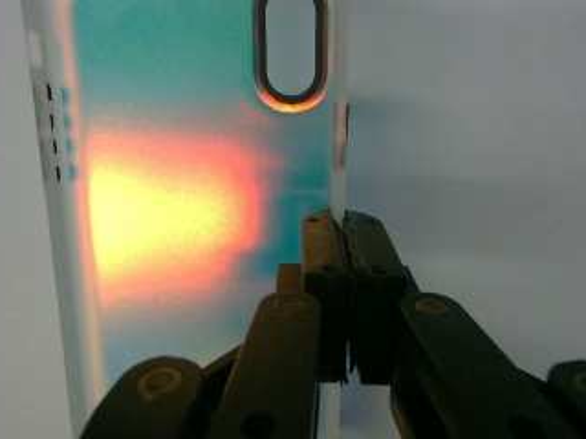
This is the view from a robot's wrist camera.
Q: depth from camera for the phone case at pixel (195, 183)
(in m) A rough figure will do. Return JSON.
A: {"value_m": 0.14}
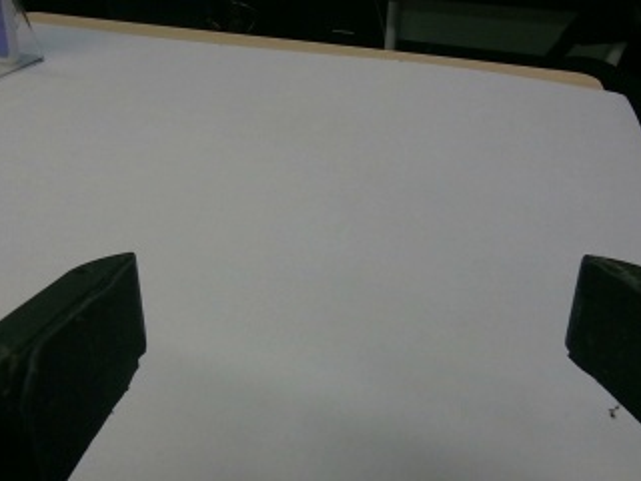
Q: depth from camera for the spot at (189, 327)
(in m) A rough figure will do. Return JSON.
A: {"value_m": 0.20}
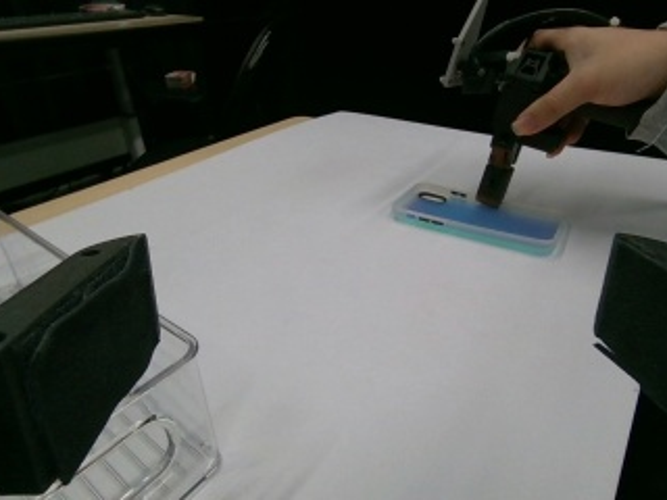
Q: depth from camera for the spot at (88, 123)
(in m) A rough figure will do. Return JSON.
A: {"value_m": 1.72}
